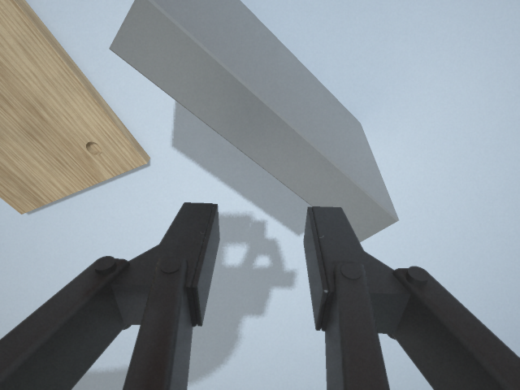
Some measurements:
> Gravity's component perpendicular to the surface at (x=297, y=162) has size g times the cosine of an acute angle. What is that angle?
approx. 0°
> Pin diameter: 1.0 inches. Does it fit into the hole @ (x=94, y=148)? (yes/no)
no
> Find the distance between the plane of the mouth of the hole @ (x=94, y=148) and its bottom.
approx. 0.2 inches
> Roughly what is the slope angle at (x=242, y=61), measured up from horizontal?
approx. 90°
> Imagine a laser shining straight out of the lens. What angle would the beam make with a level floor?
approx. 50°
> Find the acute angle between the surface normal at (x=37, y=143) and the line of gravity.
approx. 0°
